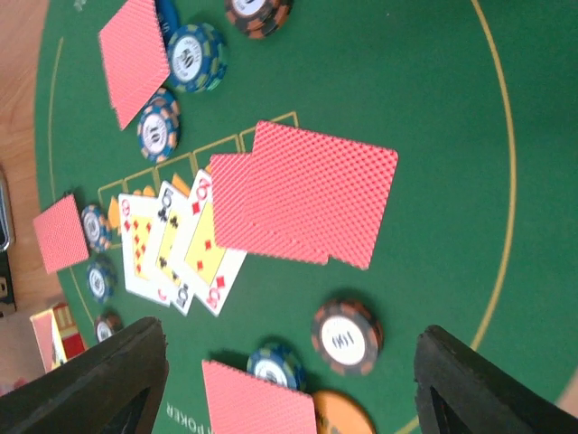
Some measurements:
(1) Is the spot at (235, 89) nearer than 500 mm to the camera or not? (yes/no)
Solution: Yes
(2) What is the depth separation between the spot at (512, 72) and the chip located at (346, 338), the farther of the two?
Solution: Approx. 49 mm
(3) Which would the camera see as farther away: the face-down cards located at (307, 203) or the spot at (87, 304)?
Solution: The spot at (87, 304)
